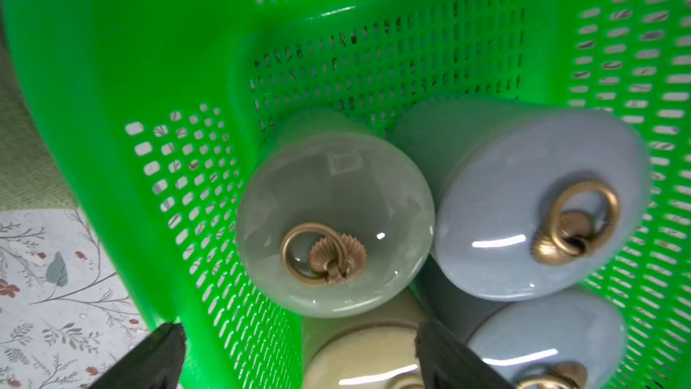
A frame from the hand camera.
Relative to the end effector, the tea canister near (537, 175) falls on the right.
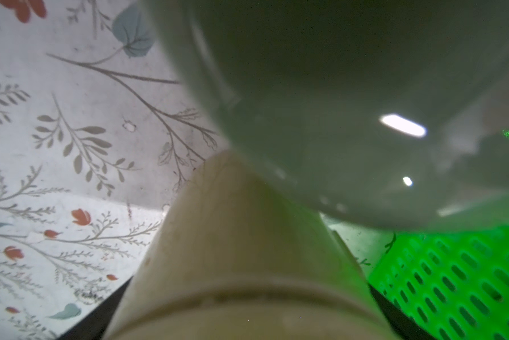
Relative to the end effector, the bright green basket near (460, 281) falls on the right.
